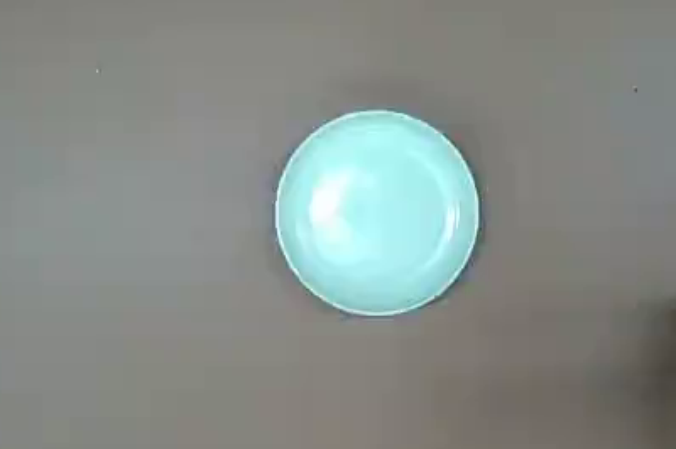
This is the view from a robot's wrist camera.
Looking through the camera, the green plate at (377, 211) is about 65.3 cm away.
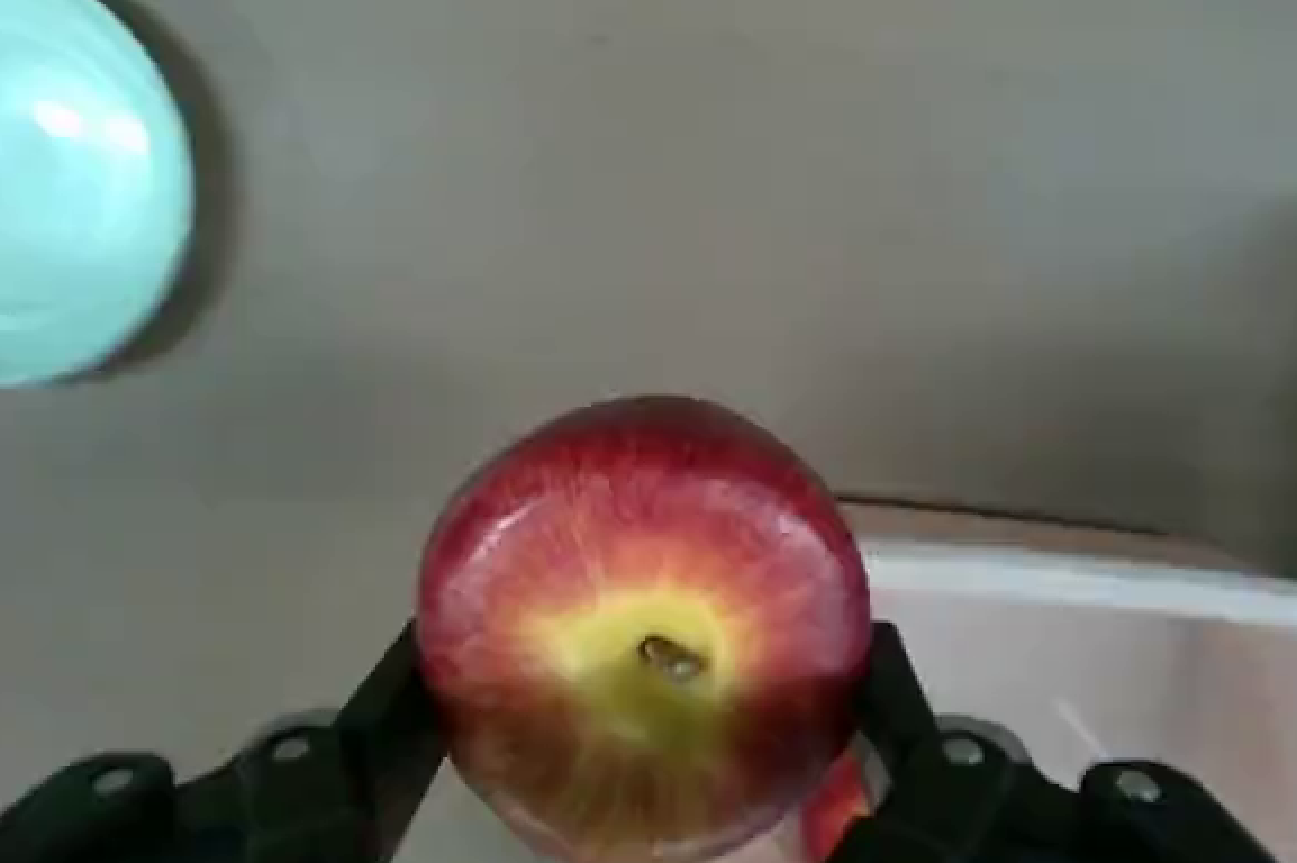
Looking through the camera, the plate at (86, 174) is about 40.8 cm away.
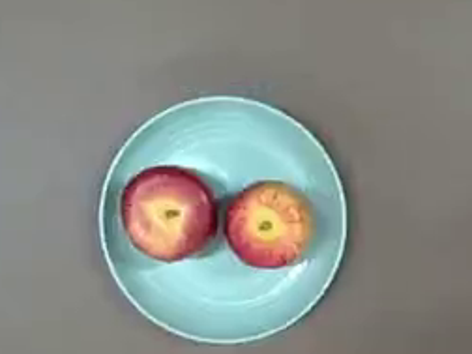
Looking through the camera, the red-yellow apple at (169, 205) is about 53.5 cm away.
